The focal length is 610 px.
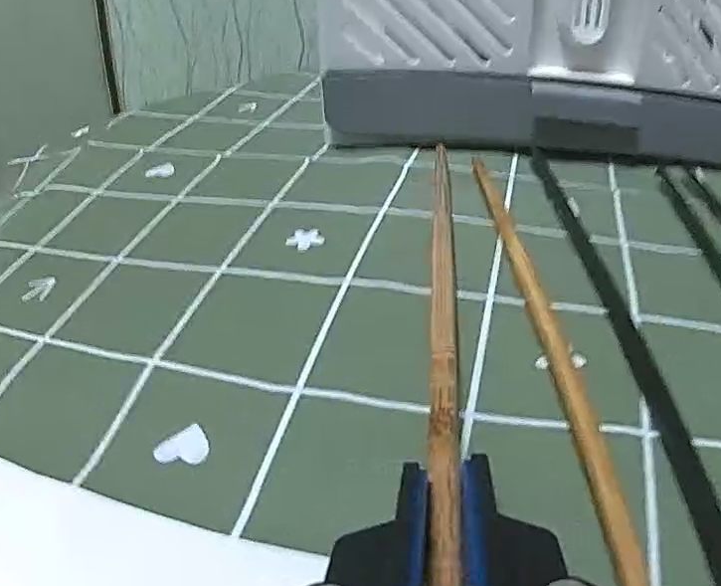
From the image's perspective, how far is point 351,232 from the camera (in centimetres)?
23.9

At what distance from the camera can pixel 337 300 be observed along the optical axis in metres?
0.204

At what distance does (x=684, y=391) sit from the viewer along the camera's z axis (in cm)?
15.9

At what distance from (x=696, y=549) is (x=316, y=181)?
0.716ft

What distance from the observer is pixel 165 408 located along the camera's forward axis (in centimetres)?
17.0

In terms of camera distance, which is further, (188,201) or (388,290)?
(188,201)

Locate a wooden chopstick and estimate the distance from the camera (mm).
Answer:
(442, 313), 184 mm

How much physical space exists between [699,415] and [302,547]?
11.4cm

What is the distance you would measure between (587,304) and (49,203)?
0.839 feet

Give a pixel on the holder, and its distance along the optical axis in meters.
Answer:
(440, 5), 0.267 meters

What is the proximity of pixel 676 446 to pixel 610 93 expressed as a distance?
7.44 inches

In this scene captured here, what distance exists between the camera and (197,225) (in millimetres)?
252

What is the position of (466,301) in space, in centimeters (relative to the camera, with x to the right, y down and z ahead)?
(3.5, 0.3, 19.9)

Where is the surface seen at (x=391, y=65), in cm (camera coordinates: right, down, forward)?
(1.3, -11.2, 28.7)

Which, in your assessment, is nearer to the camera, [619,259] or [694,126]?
[619,259]

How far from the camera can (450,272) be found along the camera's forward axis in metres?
0.206

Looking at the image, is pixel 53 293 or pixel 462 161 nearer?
pixel 53 293

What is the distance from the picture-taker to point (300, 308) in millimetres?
202

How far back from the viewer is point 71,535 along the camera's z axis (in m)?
0.132
